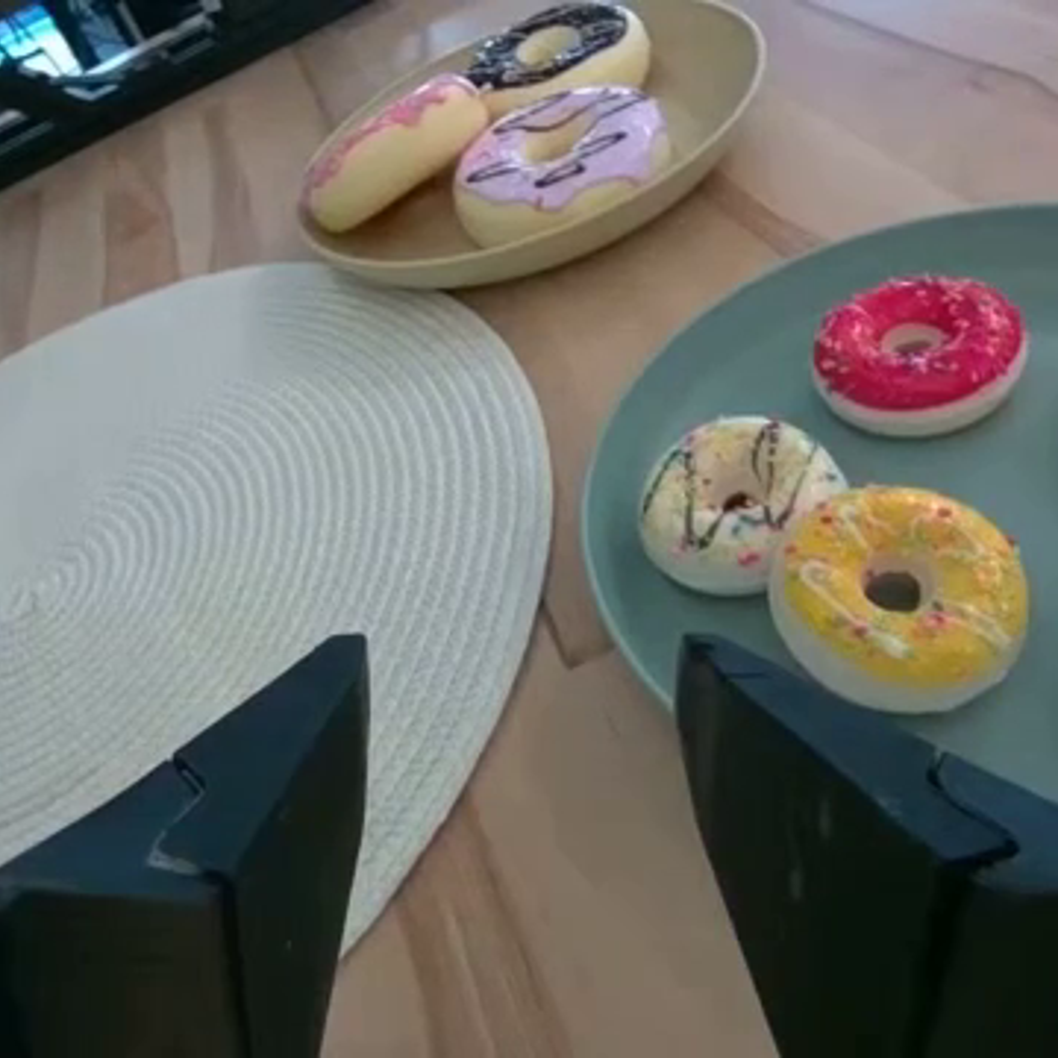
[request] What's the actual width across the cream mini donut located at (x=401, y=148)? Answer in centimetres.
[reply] 2.9 centimetres
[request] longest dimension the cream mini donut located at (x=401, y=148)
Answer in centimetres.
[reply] 7.9 centimetres
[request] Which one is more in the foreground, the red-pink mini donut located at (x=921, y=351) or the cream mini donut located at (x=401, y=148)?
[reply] the red-pink mini donut
